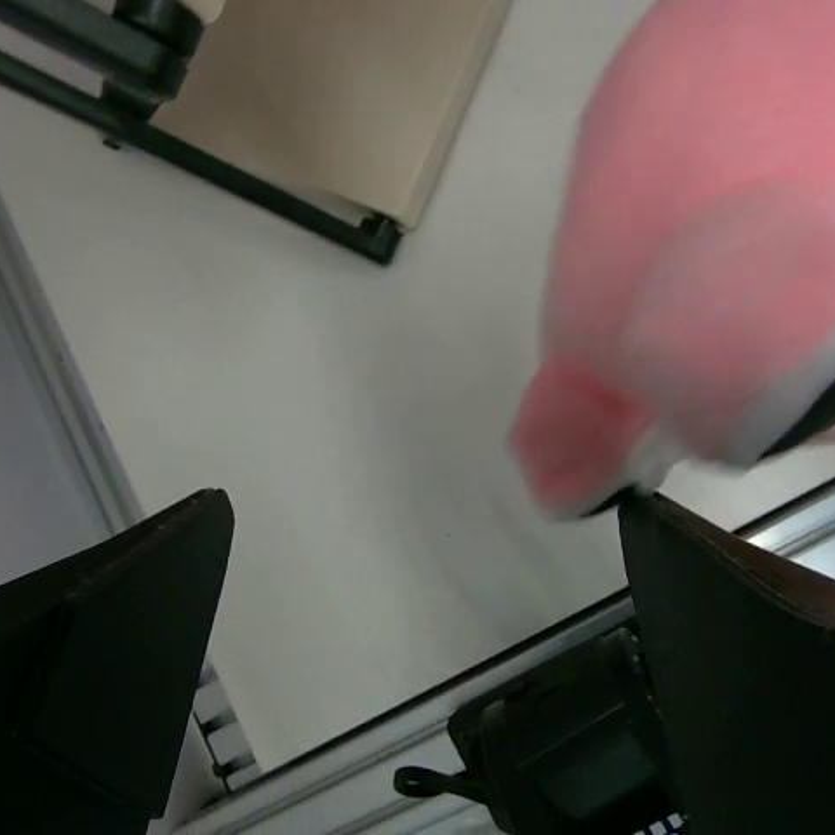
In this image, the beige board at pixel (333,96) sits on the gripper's left.
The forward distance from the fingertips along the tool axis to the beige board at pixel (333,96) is 13.0 inches.
